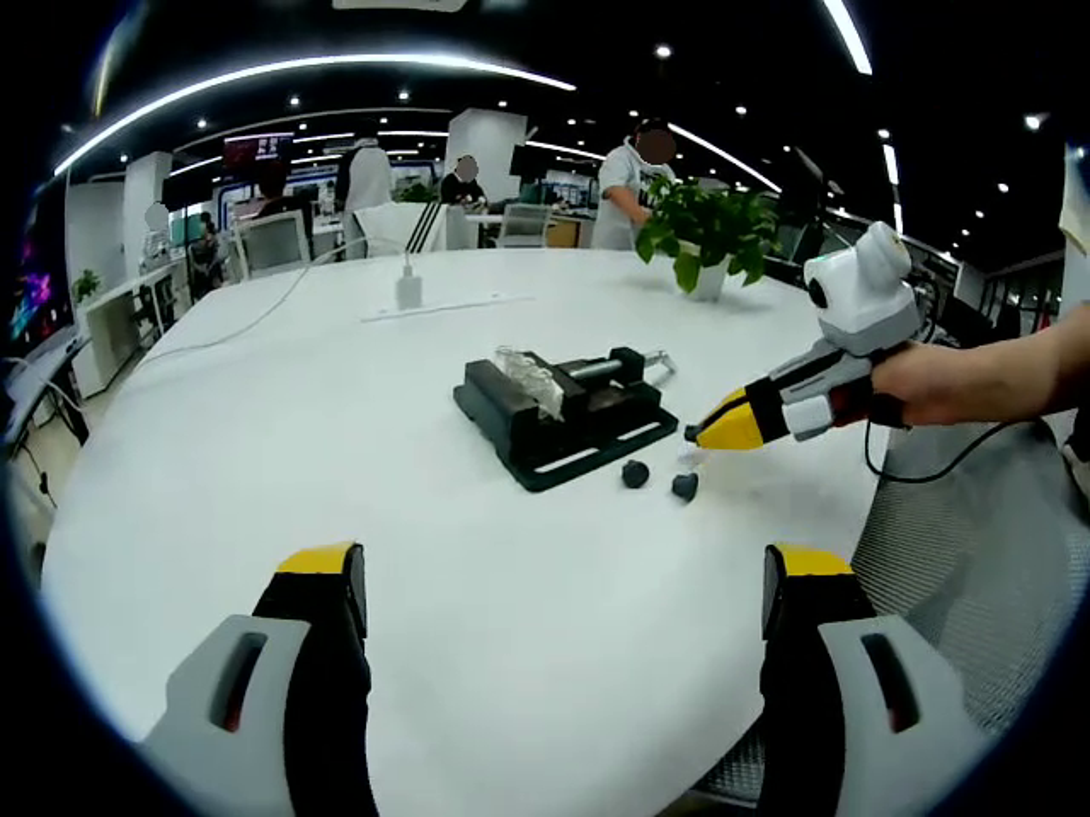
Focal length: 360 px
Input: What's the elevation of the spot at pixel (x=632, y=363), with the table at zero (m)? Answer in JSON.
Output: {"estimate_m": 0.041}
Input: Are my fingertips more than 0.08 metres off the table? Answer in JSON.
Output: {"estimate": false}
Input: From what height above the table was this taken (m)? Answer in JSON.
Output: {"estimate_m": 0.164}
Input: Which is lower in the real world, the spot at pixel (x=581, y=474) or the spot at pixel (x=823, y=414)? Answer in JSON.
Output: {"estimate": "spot at pixel (x=581, y=474)"}
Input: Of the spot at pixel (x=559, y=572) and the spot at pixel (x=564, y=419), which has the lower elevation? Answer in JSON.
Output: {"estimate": "spot at pixel (x=559, y=572)"}
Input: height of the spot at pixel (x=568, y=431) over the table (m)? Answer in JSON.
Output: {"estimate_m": 0.016}
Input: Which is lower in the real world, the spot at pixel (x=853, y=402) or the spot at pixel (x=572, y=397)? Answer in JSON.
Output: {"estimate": "spot at pixel (x=572, y=397)"}
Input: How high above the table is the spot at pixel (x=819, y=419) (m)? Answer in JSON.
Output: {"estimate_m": 0.080}
